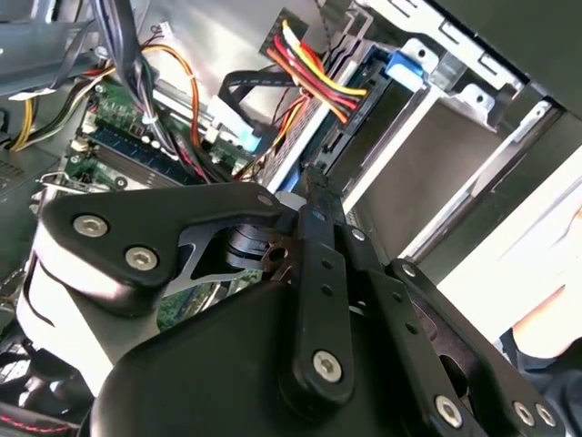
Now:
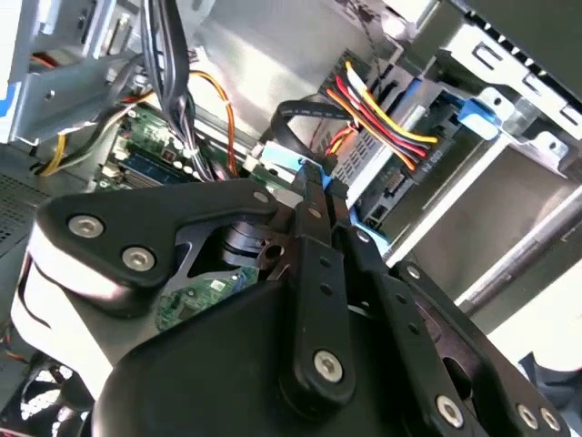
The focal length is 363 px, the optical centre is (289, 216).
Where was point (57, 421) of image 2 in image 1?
[26, 390]
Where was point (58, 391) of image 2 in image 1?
[28, 362]
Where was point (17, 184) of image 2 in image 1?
out of view
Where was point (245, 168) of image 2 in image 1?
[206, 140]
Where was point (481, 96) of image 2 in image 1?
[406, 48]
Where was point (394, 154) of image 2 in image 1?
[330, 110]
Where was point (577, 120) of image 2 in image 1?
[496, 70]
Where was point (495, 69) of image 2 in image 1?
[411, 17]
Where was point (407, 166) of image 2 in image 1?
[340, 119]
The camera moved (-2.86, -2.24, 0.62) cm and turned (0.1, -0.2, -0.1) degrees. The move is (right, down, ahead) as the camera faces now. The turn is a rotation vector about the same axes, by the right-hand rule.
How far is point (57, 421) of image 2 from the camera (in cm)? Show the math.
Match in image 1: (26, 390)
Lens distortion: small
With the camera's turn undone = (26, 390) rotated by (-0.1, 0.2, 0.1) degrees = (27, 390)
Parallax in y = 390 - 421 = -31 px
Pixels from centre = 390 - 216 = 174 px
Depth = (focal length * move down - pixels from centre * move ahead) / parallax = (363 * (-2.24) - 174 * 0.62) / (-31) = (-813.12 - 107.88) / (-31) = -921 / (-31) = 29.7 cm
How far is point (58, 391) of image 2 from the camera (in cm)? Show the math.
Match in image 1: (28, 362)
Lens distortion: small
With the camera's turn undone = (28, 362) rotated by (-0.1, 0.2, 0.1) degrees = (29, 362)
Parallax in x = 29 - 58 = -29 px
Pixels from centre = 29 - 289 = -260 px
Depth = (focal length * move right - pixels from centre * move ahead) / parallax = (363 * (-2.86) - (-260) * 0.62) / (-29) = (-1038.18 - (-161.2)) / (-29) = -876.98 / (-29) = 30.2 cm
